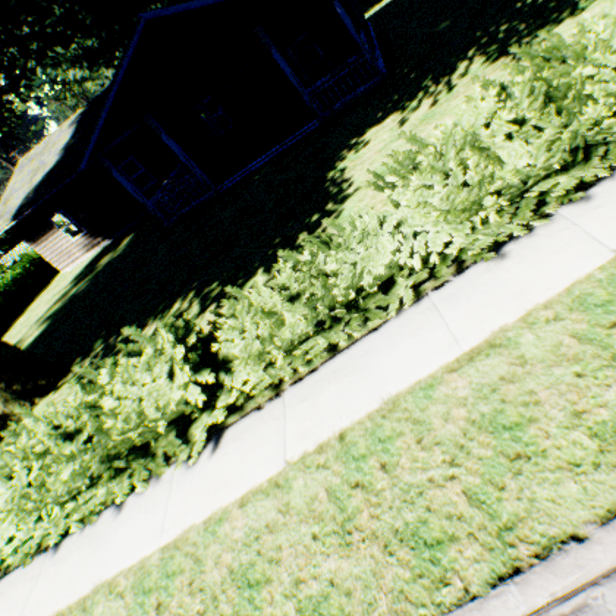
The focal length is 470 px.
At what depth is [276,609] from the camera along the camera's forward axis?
4276mm

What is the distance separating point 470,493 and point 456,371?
118 cm

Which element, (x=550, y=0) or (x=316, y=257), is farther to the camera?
(x=550, y=0)

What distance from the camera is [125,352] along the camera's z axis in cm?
723

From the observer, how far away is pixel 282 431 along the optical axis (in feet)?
18.9

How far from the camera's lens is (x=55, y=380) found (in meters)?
13.1

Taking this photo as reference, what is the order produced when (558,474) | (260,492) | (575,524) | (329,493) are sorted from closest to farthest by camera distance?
1. (575,524)
2. (558,474)
3. (329,493)
4. (260,492)

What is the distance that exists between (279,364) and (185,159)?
13.0 meters

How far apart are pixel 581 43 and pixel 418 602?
19.7 feet

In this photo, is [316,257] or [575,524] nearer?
[575,524]

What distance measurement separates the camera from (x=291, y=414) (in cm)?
586

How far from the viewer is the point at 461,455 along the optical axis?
3985 mm

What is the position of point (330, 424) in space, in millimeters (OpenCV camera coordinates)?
(272, 1224, 5291)

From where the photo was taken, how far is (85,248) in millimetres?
25999

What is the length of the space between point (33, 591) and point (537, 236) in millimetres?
7640

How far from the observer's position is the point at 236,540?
5.09 meters

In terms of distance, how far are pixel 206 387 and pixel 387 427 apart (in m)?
2.88

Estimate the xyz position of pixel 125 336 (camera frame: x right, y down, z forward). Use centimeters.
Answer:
(-445, 61, 1245)

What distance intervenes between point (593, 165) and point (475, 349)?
252 centimetres

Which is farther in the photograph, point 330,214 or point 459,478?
point 330,214

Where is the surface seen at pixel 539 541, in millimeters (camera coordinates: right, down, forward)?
(1545, 1535, 3201)

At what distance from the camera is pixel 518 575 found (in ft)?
10.4

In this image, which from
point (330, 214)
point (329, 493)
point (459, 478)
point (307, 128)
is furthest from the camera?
point (307, 128)
